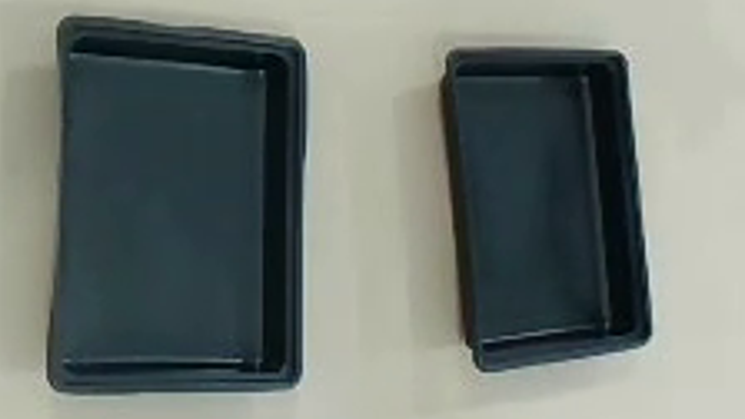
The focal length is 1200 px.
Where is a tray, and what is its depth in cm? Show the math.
Location: (184, 118)
Edges: (60, 204), (299, 207)
Span in pixels = √((299 − 60)² + (207 − 204)²) = 239 px
Real span ≈ 13.0 cm
Distance = focal length × real span / span in pixels = 1200 × 13.0 / 239 = 65.3 cm
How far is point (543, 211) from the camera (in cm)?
73.8
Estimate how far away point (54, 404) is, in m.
0.62
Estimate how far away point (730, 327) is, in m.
0.81
